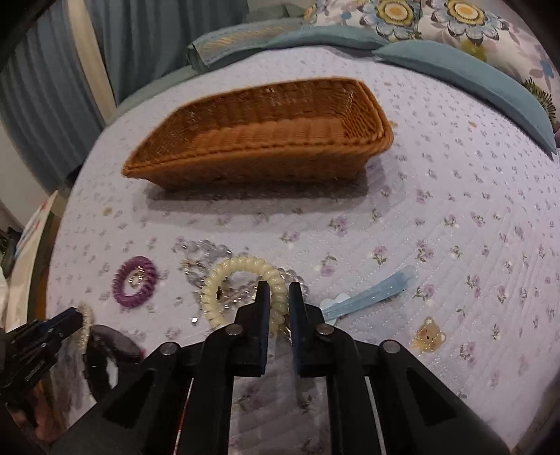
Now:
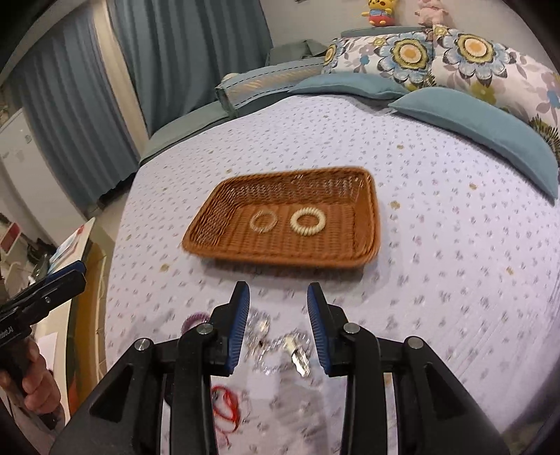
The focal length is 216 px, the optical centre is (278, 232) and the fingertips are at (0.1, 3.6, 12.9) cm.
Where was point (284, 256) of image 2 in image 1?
[254, 148]
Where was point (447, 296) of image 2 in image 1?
[481, 220]
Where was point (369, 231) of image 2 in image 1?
[373, 122]
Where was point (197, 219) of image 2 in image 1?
[145, 142]
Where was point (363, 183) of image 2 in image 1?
[353, 92]
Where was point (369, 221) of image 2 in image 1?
[370, 115]
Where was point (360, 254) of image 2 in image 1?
[367, 141]
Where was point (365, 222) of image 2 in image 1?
[363, 121]
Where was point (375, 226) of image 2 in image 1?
[380, 116]
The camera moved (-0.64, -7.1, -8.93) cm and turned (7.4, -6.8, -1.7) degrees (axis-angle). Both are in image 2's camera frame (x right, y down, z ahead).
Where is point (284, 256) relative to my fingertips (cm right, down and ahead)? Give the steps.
Match in image 1: (254, 148)
Lens distortion: small
Corrected for the turn = (254, 148) rotated by (-7.4, 6.8, 1.7) degrees = (282, 179)
Parallax in y = 179 - 256 = -77 px
Pixels from centre = 179 - 232 = -53 px
Depth = (focal length * move down - pixels from centre * move ahead) / parallax = (216 * (-7.1) - (-53) * (-8.93)) / (-77) = (-1533.6 - 473.29) / (-77) = -2006.89 / (-77) = 26.1 cm
Right of the camera = (x - centre x) * depth / focal length = (284 - 278) * 26.1 / 216 = 0.7 cm
Down from the camera = (y - centre y) * depth / focal length = (256 - 232) * 26.1 / 216 = 2.9 cm
From the fingertips = (right, down, depth) - fingertips = (0.7, 2.9, 26.1) - (0.1, 3.6, 12.9) = (0.6, -0.7, 13.2) cm
If I closed now, would that point be between the fingertips? no
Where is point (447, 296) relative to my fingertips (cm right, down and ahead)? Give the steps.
Match in image 1: (481, 220)
Lens distortion: too large to triangulate
Estimated depth ~ 20.2 cm
Right of the camera ~ 21.4 cm
Down from the camera ~ 8.1 cm
From the fingertips = (right, down, depth) - fingertips = (21.4, 8.1, 20.2) - (0.1, 3.6, 12.9) = (21.3, 4.5, 7.3) cm
If I closed now, would that point be between the fingertips? no
